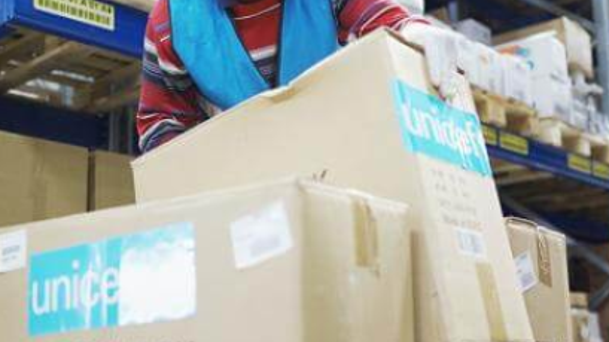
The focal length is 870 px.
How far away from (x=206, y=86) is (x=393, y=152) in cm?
73

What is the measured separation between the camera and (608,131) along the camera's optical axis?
18.5 feet

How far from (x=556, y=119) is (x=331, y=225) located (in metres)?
3.98

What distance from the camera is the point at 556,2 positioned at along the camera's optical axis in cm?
743

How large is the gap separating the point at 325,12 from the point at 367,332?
981 millimetres

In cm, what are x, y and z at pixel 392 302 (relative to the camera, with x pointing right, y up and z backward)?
(13, -19, -128)

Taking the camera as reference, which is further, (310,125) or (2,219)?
(2,219)

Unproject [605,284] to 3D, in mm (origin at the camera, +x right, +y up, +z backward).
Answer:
(2094, -792, -5970)

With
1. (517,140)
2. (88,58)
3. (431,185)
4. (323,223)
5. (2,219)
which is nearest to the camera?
(323,223)

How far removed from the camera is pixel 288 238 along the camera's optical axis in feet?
3.67

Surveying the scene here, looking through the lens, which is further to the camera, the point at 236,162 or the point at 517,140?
the point at 517,140

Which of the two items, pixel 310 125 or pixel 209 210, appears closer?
pixel 209 210

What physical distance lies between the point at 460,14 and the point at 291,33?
4993 mm

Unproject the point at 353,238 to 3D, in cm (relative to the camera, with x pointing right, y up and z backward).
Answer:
(7, -9, -121)

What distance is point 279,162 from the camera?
154cm

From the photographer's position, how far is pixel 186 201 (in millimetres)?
1229

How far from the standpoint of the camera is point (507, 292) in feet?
4.93

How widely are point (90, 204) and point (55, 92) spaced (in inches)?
45.6

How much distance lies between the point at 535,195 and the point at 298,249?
5.69 m

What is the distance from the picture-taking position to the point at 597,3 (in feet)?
19.3

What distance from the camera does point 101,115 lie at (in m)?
3.95

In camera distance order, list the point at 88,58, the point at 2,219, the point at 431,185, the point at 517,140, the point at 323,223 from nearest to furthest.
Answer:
the point at 323,223
the point at 431,185
the point at 2,219
the point at 88,58
the point at 517,140

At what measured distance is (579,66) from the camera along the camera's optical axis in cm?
532
